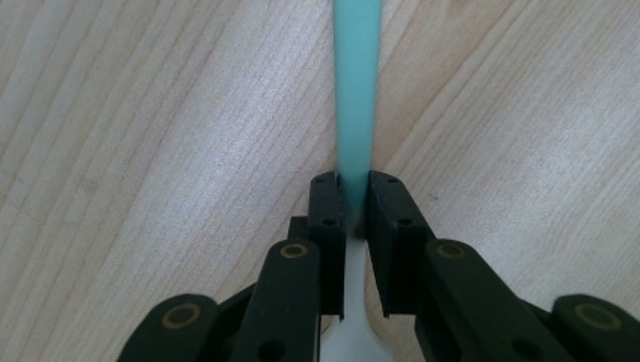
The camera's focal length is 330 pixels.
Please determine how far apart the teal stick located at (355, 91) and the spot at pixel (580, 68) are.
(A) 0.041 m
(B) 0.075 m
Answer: (B) 0.075 m
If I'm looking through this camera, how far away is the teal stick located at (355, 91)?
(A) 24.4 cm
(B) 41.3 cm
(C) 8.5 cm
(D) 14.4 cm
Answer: (C) 8.5 cm
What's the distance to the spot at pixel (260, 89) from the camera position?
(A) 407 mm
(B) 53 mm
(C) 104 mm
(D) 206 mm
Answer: (C) 104 mm
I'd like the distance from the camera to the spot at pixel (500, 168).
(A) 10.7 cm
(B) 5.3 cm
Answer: (A) 10.7 cm
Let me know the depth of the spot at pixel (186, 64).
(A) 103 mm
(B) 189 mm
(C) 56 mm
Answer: (A) 103 mm
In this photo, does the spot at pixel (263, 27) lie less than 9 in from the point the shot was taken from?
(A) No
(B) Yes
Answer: (B) Yes
